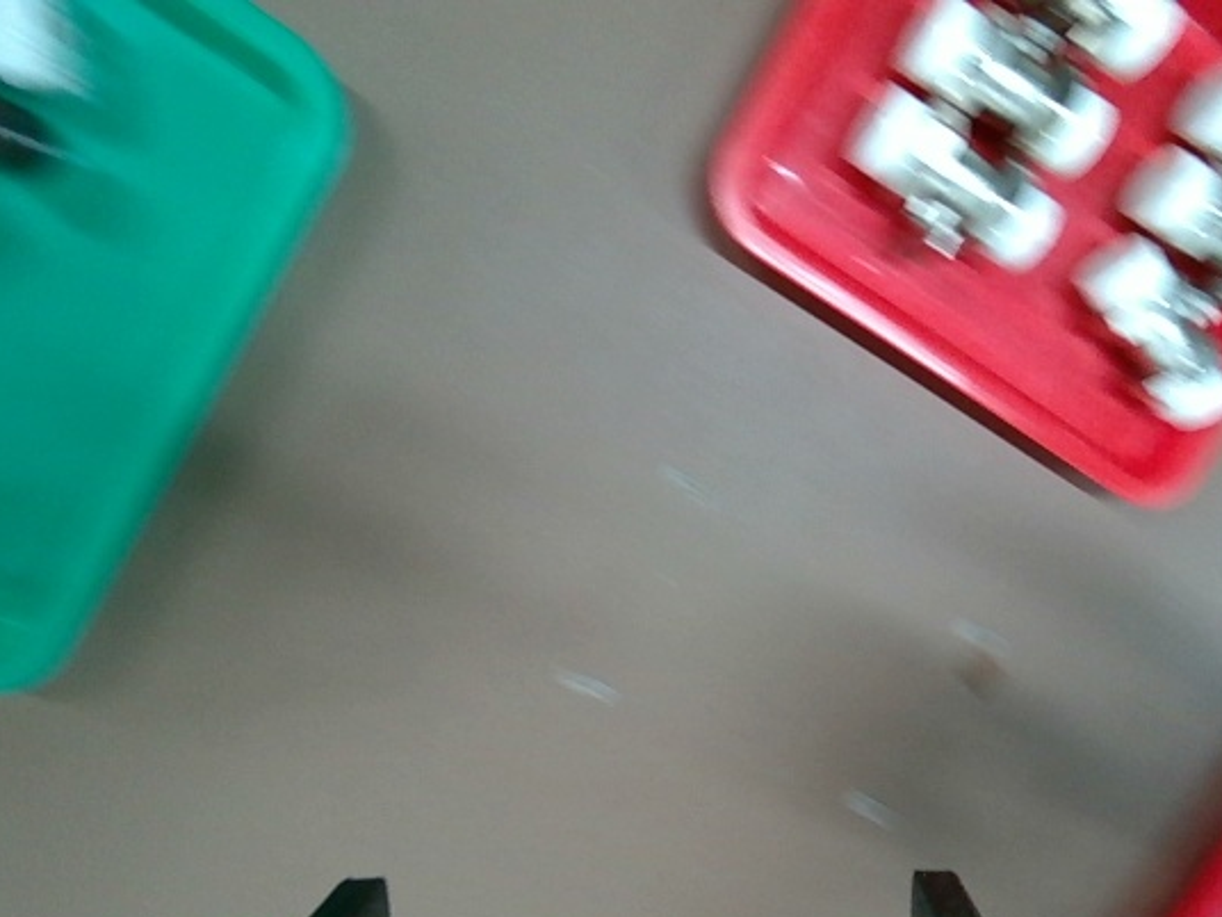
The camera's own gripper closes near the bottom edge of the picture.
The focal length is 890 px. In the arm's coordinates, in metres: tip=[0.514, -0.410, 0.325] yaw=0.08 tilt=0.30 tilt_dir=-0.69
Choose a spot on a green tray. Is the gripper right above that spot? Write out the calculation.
Green tray: pixel (128, 256)
Where the gripper would land: (556, 498)
Offset right in the picture ≈ -0.184 m
Offset up in the picture ≈ 0.126 m
Picture right, in the arm's axes = (cos(yaw), sin(yaw)) = (cos(0.08), sin(0.08)) = (0.997, 0.080)
Picture up, in the arm's axes = (-sin(yaw), cos(yaw)) = (-0.080, 0.997)
Move = offset right × picture right + offset up × picture up = -0.184 × (0.997, 0.080) + 0.126 × (-0.080, 0.997) = (-0.194, 0.111) m
Target = tip + move = (0.514, -0.410) + (-0.194, 0.111) = (0.320, -0.299) m
Distance to move = √((-0.194)² + 0.111²) = 0.224 m
Lined up (within 0.02 m)? 0.224 ≥ 0.02, so no
